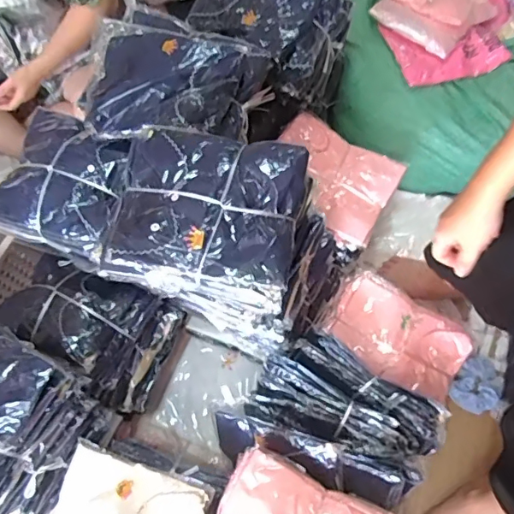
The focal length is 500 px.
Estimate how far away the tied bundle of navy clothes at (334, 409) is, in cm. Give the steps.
Edges: (261, 376), (420, 478)
Real span ≈ 34.1 cm
Span in pixels = √((420 − 261)² + (478 − 376)²) = 189 px
Depth = focal length × real span ÷ span in pixels = 500 × 34.1 ÷ 189 = 90.2 cm
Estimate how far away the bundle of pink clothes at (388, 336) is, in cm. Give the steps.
Edges: (335, 297), (457, 371)
Real span ≈ 29.6 cm
Span in pixels = √((457 − 335)² + (371 − 297)²) = 143 px
Depth = focal length × real span ÷ span in pixels = 500 × 29.6 ÷ 143 = 103.5 cm
